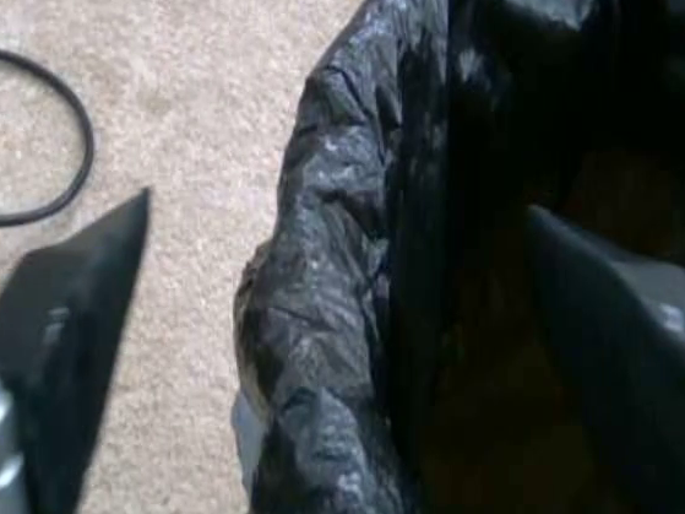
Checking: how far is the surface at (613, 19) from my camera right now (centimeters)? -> 17.1
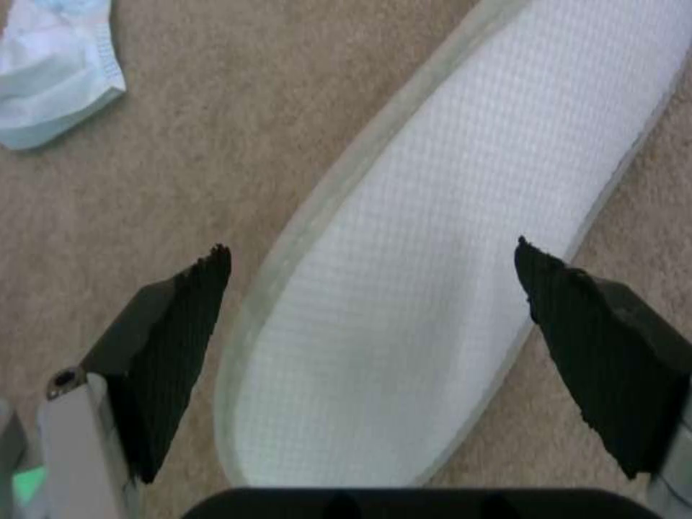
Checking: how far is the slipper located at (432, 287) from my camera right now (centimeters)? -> 13.7
